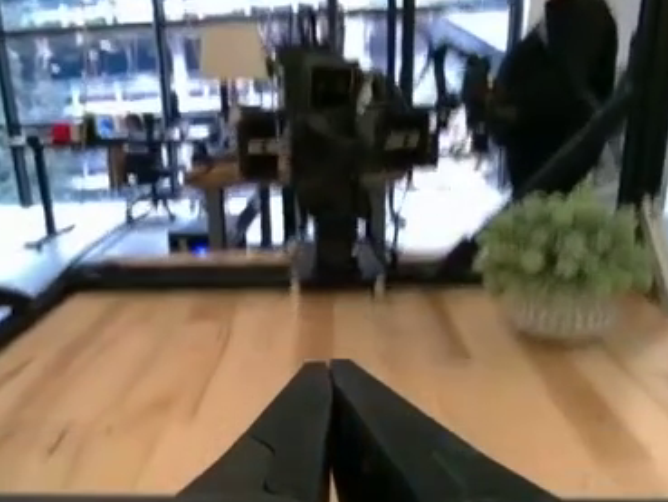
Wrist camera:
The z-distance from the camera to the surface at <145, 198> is 12.1ft.
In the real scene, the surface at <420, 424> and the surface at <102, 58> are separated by 13.9ft, point to point.
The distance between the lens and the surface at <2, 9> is 12.3ft.
